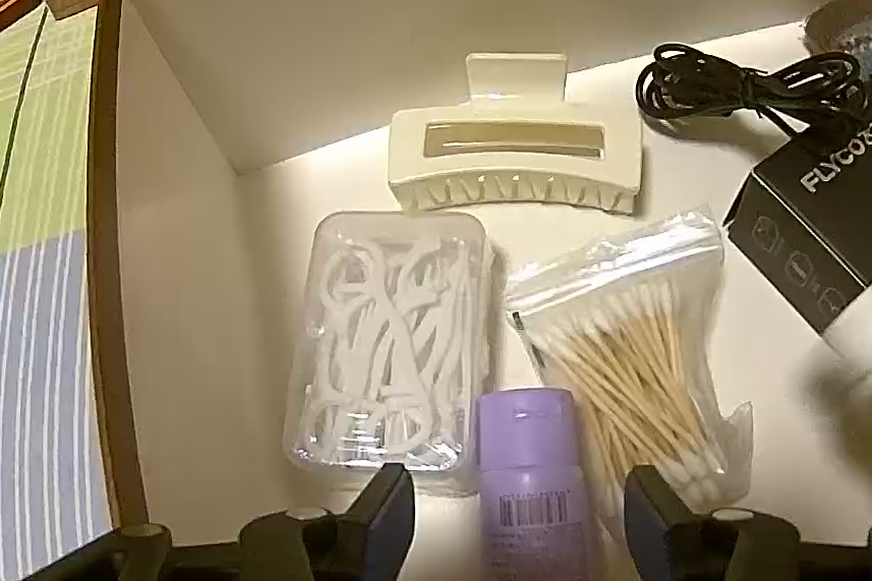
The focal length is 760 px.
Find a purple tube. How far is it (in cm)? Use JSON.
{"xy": [535, 527], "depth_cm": 20.2}
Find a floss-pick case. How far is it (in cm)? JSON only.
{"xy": [388, 354], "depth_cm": 22.7}
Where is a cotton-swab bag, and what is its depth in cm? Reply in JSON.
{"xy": [632, 354], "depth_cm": 22.8}
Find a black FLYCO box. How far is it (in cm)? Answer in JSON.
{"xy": [866, 222], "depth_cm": 21.4}
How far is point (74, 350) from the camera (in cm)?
25.6
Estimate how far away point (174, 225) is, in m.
0.19
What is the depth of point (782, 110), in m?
0.23
